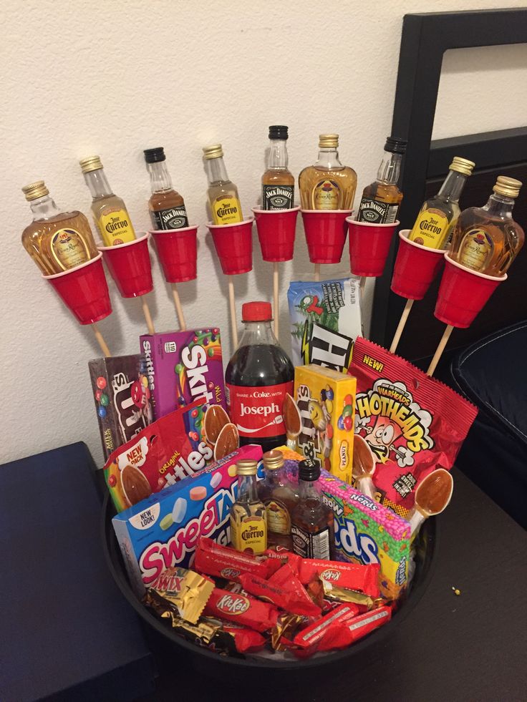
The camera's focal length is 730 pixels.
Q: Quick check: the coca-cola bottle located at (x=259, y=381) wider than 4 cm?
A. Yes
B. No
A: A.
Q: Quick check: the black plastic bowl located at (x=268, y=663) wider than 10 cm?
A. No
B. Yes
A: B.
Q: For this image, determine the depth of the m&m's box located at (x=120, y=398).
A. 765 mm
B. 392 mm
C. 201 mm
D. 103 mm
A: A.
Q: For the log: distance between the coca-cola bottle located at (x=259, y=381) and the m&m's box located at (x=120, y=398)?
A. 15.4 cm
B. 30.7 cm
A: A.
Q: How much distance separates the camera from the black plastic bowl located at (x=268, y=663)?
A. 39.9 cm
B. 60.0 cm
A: B.
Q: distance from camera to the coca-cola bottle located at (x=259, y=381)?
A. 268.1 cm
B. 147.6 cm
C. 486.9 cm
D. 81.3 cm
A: D.
